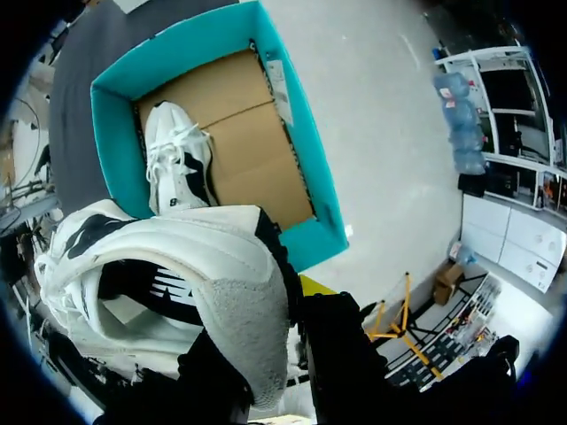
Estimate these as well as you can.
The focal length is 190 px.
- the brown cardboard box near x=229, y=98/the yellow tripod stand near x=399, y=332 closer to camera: the brown cardboard box
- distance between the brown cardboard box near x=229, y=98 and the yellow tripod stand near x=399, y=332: 2247 millimeters
